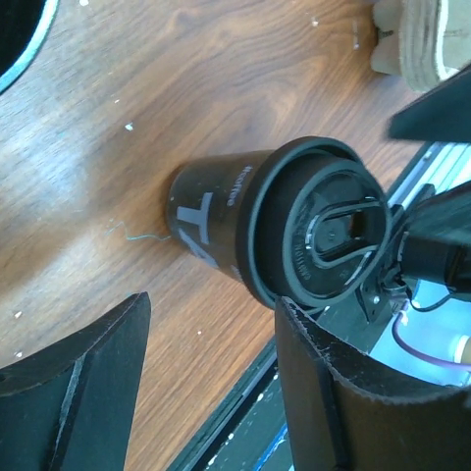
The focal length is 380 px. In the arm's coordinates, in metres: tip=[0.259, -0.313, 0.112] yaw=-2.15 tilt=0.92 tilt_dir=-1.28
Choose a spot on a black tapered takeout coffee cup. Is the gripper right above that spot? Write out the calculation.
Black tapered takeout coffee cup: at (291, 220)
Spot straight below the gripper: (103, 256)
Gap right in the picture ≈ 0.037 m
Gap up in the picture ≈ 0.030 m
Picture right, in the arm's axes = (cos(yaw), sin(yaw)) = (cos(-2.15), sin(-2.15)) = (-0.547, -0.837)
Picture up, in the arm's axes = (-sin(yaw), cos(yaw)) = (0.837, -0.547)
Move = gap right · picture right + gap up · picture up = 0.037 · (-0.547, -0.837) + 0.030 · (0.837, -0.547) = (0.005, -0.047) m
Goal = tip + move = (0.259, -0.313) + (0.005, -0.047) = (0.264, -0.360) m
Distance to move = √(0.005² + (-0.047)²) = 0.047 m
Lined up (within 0.02 m)? 0.047 ≥ 0.02, so no
